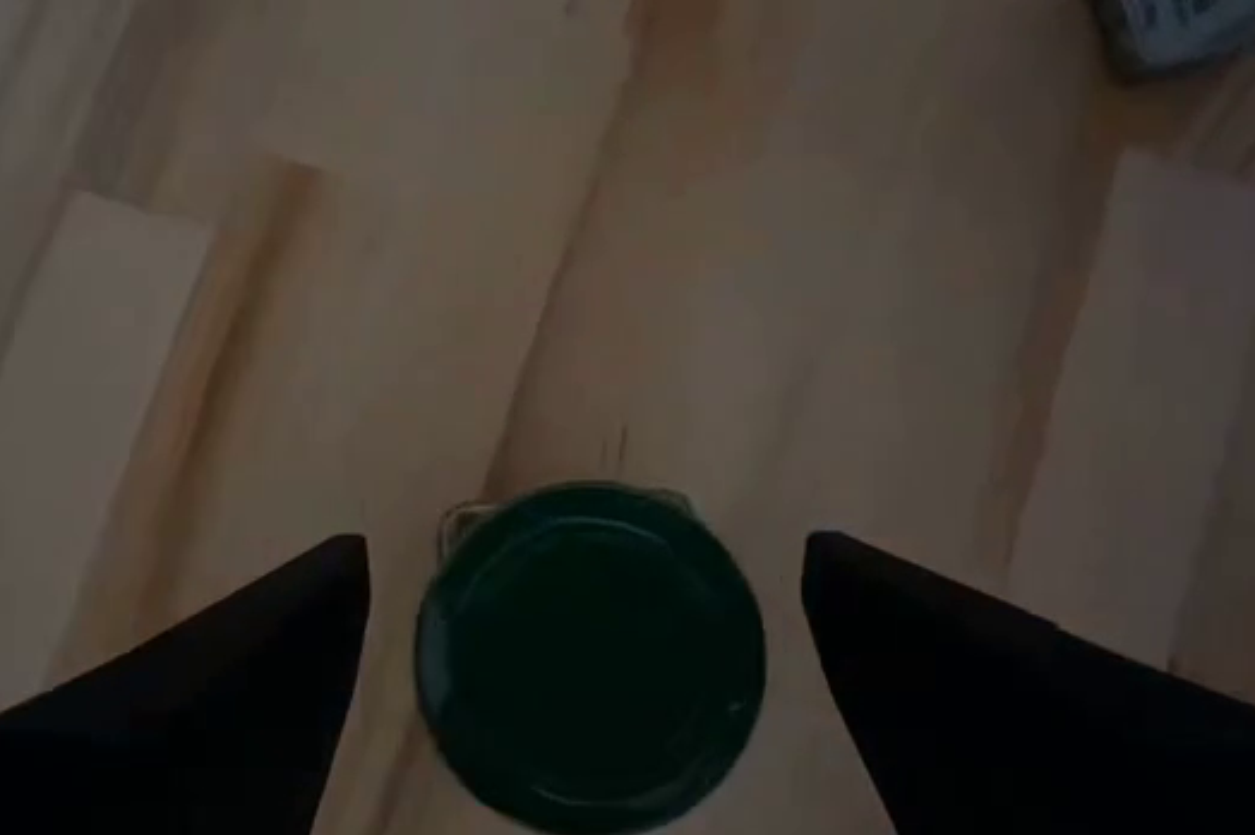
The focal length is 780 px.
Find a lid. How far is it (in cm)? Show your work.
Pixel: (591, 627)
Opposite edges: (416, 659), (764, 659)
Size in pixels = 764 - 416 = 348 px
Actual size ~ 4.4 cm
Depth = focal length * actual size / size in pixels = 780 * 4.4 / 348 = 9.9 cm
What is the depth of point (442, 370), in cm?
21.0
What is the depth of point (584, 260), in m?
0.213
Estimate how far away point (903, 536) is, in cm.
20.8
